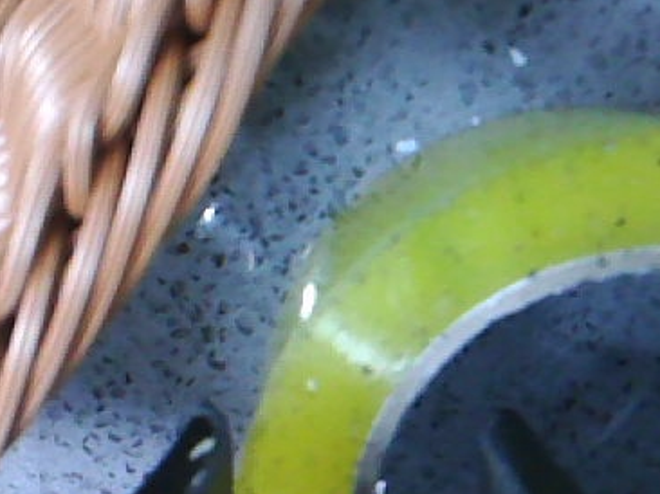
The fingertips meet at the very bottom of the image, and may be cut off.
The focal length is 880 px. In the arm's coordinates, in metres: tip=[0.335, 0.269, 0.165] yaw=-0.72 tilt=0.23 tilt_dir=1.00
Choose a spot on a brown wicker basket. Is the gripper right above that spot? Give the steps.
Brown wicker basket: at (27, 22)
Where the gripper would land: (354, 476)
Gap right in the image ≈ -0.043 m
Gap up in the image ≈ 0.061 m
Image right, in the arm's axes = (cos(yaw), sin(yaw)) = (cos(-0.72), sin(-0.72)) = (0.752, -0.659)
Image up, in the arm's axes = (-sin(yaw), cos(yaw)) = (0.659, 0.752)
Move = gap right × image right + gap up × image up = -0.043 × (0.752, -0.659) + 0.061 × (0.659, 0.752) = (0.008, 0.074) m
Goal = tip + move = (0.335, 0.269) + (0.008, 0.074) = (0.343, 0.343) m
Distance to move = √(0.008² + 0.074²) = 0.074 m
Lined up (within 0.02 m)? 0.074 ≥ 0.02, so no
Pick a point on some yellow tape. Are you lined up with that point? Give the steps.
Yellow tape: at (516, 197)
Where the gripper would land: (354, 476)
Gap right in the image ≈ 0.022 m
Gap up in the image ≈ 0.036 m
Image right, in the arm's axes = (cos(yaw), sin(yaw)) = (cos(-0.72), sin(-0.72)) = (0.752, -0.659)
Image up, in the arm's axes = (-sin(yaw), cos(yaw)) = (0.659, 0.752)
Move = gap right × image right + gap up × image up = 0.022 × (0.752, -0.659) + 0.036 × (0.659, 0.752) = (0.040, 0.013) m
Goal = tip + move = (0.335, 0.269) + (0.040, 0.013) = (0.375, 0.282) m
Distance to move = √(0.040² + 0.013²) = 0.042 m
Lined up (within 0.02 m)? 0.042 ≥ 0.02, so no
